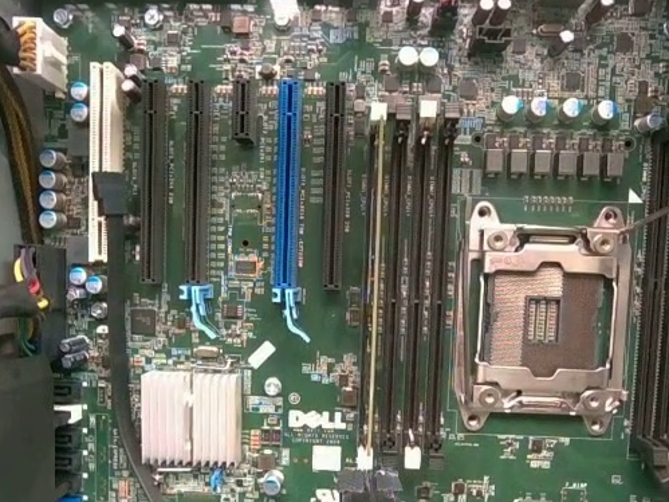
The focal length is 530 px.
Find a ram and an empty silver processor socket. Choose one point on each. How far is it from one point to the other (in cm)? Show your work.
Ram: at (370, 290), depth ≈ 23.9 cm
Empty silver processor socket: at (546, 318), depth ≈ 23.7 cm
Difference across the image ≈ 8.0 cm
Depth difference = 23.9 − 23.7 = 0.2 cm
Total distance = √(difference across the image² + depth difference²) = √(8.0² + 0.2²) = 8.0 cm
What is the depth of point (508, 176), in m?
0.235
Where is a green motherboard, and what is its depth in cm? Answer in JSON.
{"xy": [247, 183], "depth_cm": 24.1}
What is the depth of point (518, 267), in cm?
23.2
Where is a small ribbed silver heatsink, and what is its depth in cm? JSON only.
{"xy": [189, 418], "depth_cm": 24.0}
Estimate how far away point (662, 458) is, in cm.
22.2
